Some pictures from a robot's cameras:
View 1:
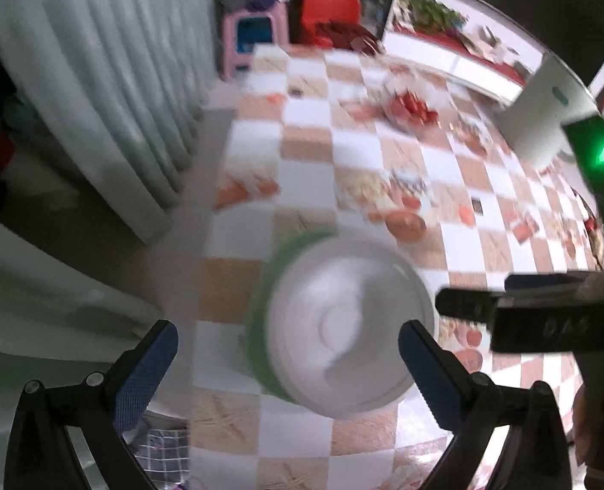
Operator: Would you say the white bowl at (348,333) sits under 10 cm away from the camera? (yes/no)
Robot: no
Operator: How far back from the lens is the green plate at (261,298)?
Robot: 18.4 cm
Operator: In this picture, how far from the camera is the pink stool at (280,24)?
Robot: 92.0 cm
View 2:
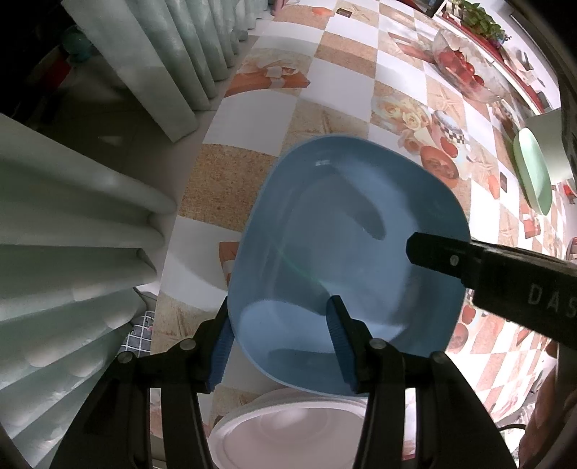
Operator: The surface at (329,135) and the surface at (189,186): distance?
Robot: 10.8 cm
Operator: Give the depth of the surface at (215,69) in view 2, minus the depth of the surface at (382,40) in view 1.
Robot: -64.5 cm
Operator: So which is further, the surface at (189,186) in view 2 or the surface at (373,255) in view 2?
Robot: the surface at (189,186) in view 2
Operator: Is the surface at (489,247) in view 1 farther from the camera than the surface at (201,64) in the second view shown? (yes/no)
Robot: no
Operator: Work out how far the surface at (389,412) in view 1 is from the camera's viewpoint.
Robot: 20.5 cm
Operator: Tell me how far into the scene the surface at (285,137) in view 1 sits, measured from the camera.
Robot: 31.1 cm
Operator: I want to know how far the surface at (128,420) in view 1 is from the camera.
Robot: 5.6 cm
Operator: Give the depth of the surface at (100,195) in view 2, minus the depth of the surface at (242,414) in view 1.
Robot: 15.5 cm
